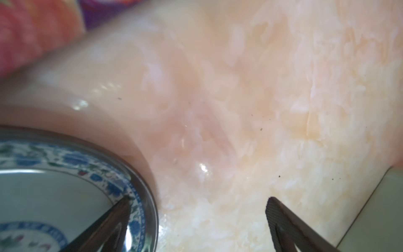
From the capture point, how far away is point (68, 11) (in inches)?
1.98

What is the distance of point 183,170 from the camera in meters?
0.11

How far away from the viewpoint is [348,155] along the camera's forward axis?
188mm

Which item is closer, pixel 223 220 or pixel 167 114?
pixel 167 114

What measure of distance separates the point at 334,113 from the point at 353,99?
0.105 feet

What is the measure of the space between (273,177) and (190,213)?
9.1 cm

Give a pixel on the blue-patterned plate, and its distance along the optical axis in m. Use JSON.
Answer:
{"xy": [43, 191], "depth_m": 0.077}

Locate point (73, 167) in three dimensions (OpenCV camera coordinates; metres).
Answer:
(-0.070, 0.023, 0.078)

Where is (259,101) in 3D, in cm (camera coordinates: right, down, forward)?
(5.2, -1.7, 11.8)

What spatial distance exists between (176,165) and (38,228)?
84mm

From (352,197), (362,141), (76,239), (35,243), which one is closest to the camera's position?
(76,239)

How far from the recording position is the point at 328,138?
0.16 m

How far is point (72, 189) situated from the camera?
0.267 feet

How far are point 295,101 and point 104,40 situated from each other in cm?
15.4

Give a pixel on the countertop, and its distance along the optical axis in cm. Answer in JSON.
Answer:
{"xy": [239, 87], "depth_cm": 10.9}

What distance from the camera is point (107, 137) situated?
0.09 metres

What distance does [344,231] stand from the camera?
0.24 m

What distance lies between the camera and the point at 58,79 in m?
0.07

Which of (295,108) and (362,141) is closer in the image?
(295,108)
